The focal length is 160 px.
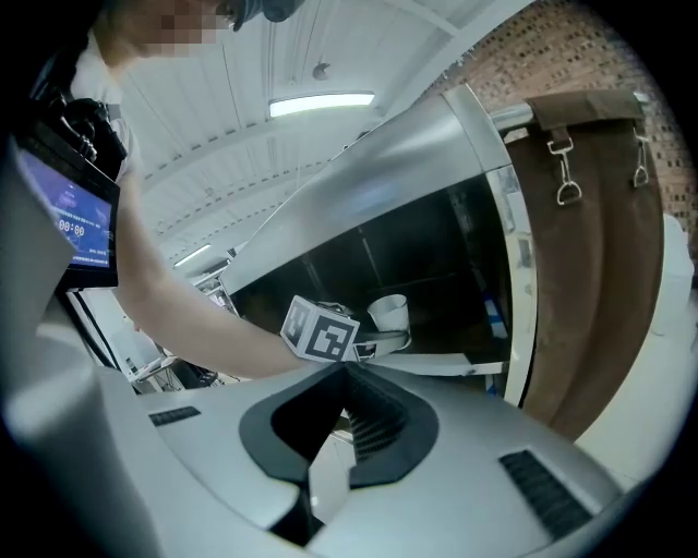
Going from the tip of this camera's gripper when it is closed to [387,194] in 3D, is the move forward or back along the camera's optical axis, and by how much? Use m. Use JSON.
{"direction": "forward", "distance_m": 0.038}

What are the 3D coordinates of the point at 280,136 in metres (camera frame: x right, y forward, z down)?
(-0.922, 1.729, -1.929)

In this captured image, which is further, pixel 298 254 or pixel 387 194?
pixel 298 254

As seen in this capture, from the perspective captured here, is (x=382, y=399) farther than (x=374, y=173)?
No

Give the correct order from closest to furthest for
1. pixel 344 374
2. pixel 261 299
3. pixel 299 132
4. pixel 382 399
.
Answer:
pixel 382 399
pixel 344 374
pixel 261 299
pixel 299 132

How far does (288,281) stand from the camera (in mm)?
740

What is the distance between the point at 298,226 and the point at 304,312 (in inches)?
4.62

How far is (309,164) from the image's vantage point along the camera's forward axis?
2.683 meters

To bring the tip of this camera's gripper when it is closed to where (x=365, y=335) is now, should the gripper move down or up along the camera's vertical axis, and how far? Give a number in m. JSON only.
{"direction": "down", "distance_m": 0.032}

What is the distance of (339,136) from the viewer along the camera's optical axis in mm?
2207

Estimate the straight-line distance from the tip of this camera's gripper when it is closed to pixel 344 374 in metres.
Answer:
0.013

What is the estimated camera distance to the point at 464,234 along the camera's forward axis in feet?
1.401

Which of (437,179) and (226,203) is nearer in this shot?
(437,179)

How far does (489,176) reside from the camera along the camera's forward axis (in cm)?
9.8

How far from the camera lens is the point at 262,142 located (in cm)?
166.6

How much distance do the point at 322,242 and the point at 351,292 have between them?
54.9cm

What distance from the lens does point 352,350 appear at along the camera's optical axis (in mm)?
220

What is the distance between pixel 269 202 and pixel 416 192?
392.7 centimetres

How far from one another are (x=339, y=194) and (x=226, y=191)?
323.2cm

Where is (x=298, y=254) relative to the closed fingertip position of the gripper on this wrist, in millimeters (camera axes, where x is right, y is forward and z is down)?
(-69, 134, -90)

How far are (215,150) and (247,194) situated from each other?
1.356 m

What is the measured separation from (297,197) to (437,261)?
0.471m

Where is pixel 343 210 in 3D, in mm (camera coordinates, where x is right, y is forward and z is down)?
(-7, 174, -75)

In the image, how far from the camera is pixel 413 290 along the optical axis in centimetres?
52.4

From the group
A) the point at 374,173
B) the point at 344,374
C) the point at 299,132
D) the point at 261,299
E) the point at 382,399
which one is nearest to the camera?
the point at 382,399

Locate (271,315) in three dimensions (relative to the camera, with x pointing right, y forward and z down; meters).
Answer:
(-0.317, 0.627, 0.150)

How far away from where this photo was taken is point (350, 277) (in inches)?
28.20
